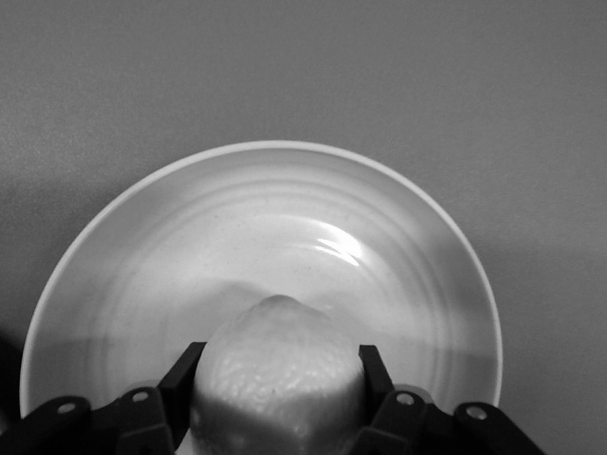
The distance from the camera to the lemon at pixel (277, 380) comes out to 11.0 centimetres.
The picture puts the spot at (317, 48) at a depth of 16.2 centimetres.
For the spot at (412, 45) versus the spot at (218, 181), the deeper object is the spot at (412, 45).
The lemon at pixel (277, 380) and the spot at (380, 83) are 13.4 centimetres apart.
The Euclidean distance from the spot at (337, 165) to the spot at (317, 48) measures 5.8 centimetres.
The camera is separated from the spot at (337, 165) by 14.5 centimetres.
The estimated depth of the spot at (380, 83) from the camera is 16.8 centimetres.
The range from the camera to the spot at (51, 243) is 15.0 centimetres.
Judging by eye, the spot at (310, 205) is 15.4 centimetres from the camera.
